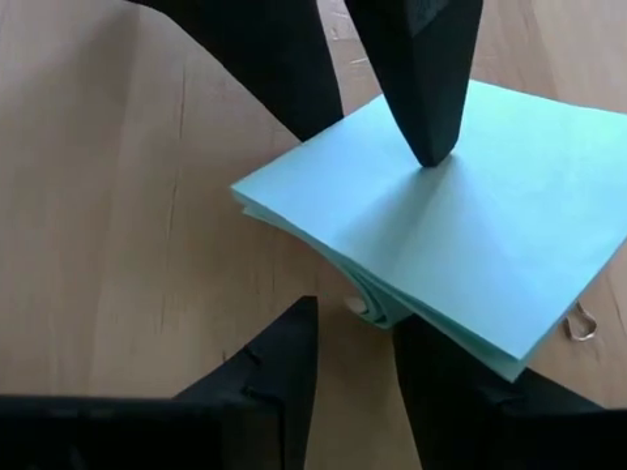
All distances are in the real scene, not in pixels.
Euclidean distance the point at (92, 280) to the point at (195, 116) = 62 mm
Euclidean distance the point at (295, 394) to the point at (207, 137) = 96 mm
Euclidean distance the point at (264, 201) to the point at (76, 209) = 63 mm
the point at (264, 201)-the point at (207, 137) closer to camera = The point at (264, 201)
the point at (92, 280) distance from lens = 120 mm
the point at (195, 116) camera distance = 141 mm
farther-by the point at (289, 166) vs the point at (295, 394) = 48 mm
the point at (76, 209) z-depth = 128 mm
